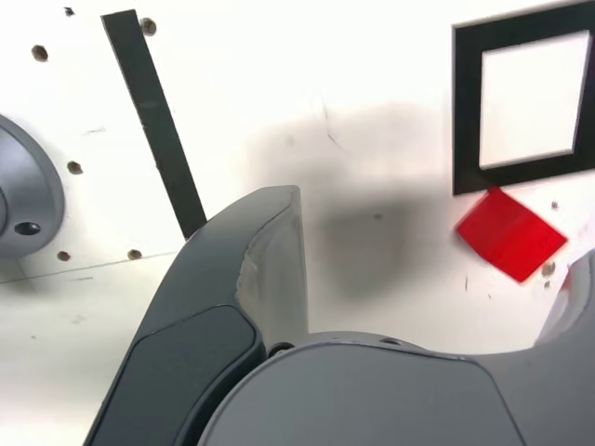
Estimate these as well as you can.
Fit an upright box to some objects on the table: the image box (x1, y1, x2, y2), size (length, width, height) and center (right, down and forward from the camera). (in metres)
1. red cube: [456, 188, 567, 282], [0.039, 0.036, 0.042], [0.138, 0.006, 0.241] m

